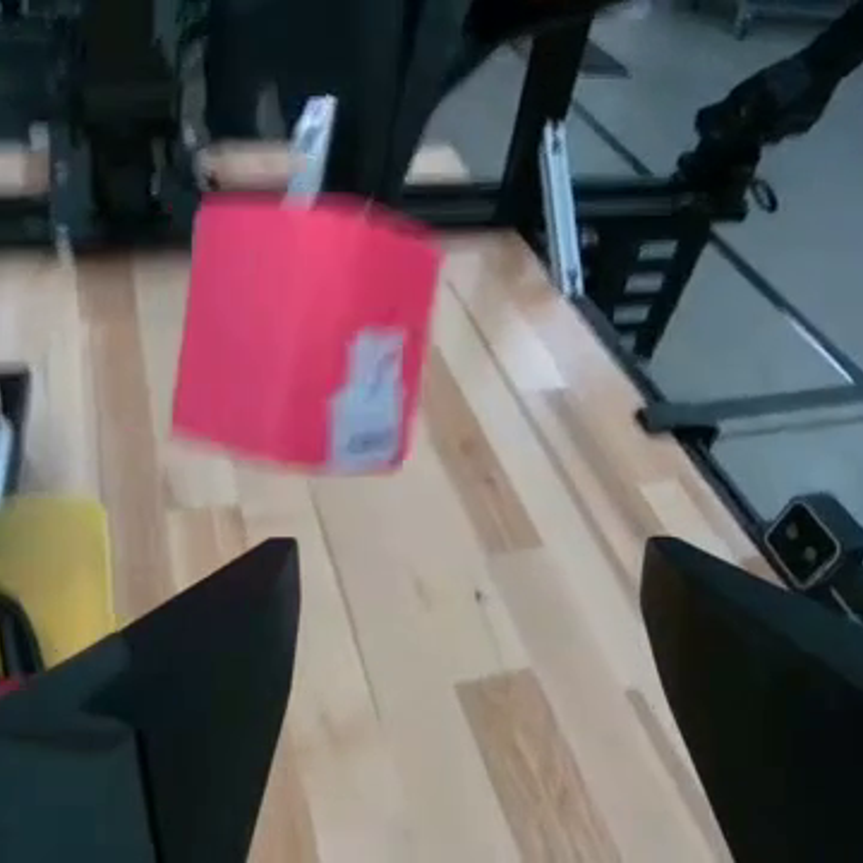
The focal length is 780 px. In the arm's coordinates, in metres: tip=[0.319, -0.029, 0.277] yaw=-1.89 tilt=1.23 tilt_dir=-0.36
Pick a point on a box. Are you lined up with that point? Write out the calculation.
Box: pixel (303, 336)
Going straight down, the gripper lands: below the image
Offset right in the image ≈ -0.027 m
Offset up in the image ≈ 0.025 m
Image right, in the arm's axes = (cos(yaw), sin(yaw)) = (cos(-1.89), sin(-1.89)) = (-0.314, -0.949)
Image up, in the arm's axes = (-sin(yaw), cos(yaw)) = (0.949, -0.314)
Move = offset right × image right + offset up × image up = -0.027 × (-0.314, -0.949) + 0.025 × (0.949, -0.314) = (0.032, 0.018) m
New position = tip + move = (0.319, -0.029) + (0.032, 0.018) = (0.351, -0.011) m
Distance to move = √(0.032² + 0.018²) = 0.037 m
Lined up (within 0.02 m)? 0.037 ≥ 0.02, so no
